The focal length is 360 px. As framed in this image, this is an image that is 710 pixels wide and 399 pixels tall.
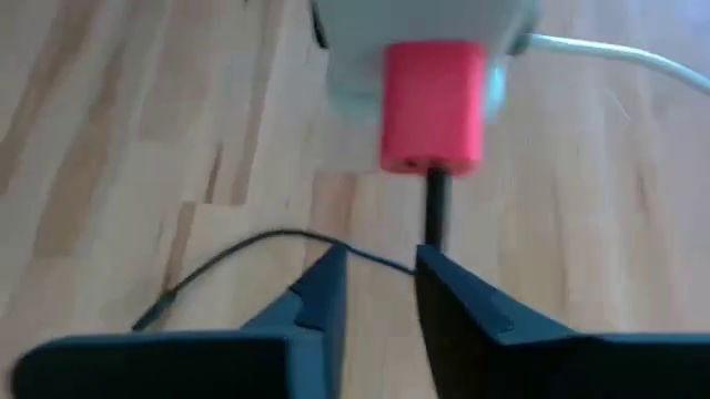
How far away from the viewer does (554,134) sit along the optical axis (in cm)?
27.4

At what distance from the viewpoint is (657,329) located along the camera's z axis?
0.778 ft

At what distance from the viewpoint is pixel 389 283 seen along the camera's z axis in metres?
0.24

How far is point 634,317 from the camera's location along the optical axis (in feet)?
0.78

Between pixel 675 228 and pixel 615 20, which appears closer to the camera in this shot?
pixel 675 228

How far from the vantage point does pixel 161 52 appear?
10.82 inches

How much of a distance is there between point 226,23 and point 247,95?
6.9 centimetres

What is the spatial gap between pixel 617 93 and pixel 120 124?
38.1 cm

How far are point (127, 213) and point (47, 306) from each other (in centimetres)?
7.0

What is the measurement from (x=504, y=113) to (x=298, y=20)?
178mm

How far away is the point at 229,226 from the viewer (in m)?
0.24

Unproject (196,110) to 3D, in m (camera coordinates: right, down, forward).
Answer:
(-0.116, -0.066, 0.263)

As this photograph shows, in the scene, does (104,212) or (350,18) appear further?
(104,212)

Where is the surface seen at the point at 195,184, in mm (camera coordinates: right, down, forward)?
(-109, -11, 247)

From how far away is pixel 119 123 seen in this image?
25.6cm

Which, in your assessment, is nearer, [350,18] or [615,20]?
[350,18]

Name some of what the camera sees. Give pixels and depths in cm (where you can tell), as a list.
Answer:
- red USB plug [433, 105]: 11.3 cm
- black cable [435, 216]

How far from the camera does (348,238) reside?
24.2 cm
